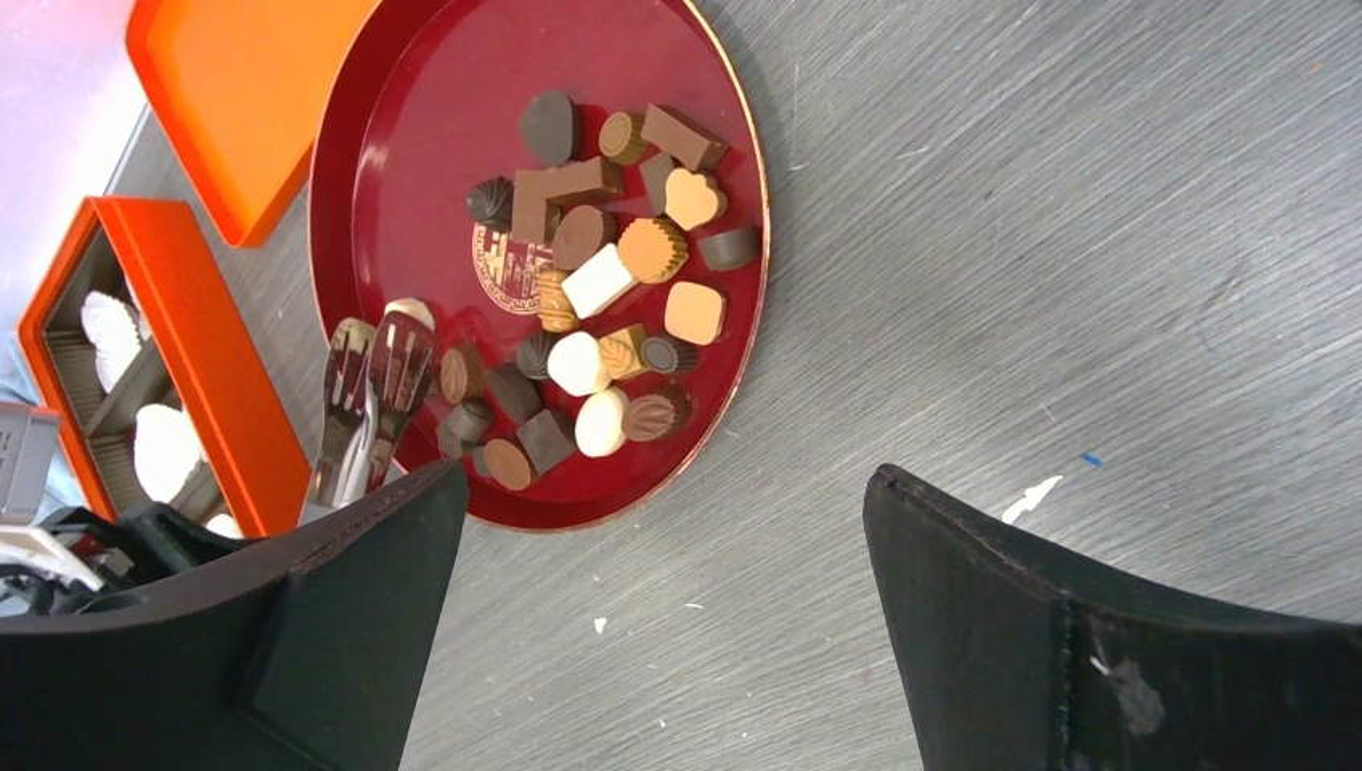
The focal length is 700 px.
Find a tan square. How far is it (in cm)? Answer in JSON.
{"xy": [697, 304], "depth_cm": 31.7}
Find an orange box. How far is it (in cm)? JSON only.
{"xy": [138, 228], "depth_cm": 48.9}
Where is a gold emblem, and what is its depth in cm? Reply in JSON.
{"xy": [508, 261], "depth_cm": 38.0}
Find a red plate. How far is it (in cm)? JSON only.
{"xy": [452, 63], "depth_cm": 38.2}
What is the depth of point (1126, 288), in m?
0.25
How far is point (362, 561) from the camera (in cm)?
10.1
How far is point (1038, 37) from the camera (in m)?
0.25
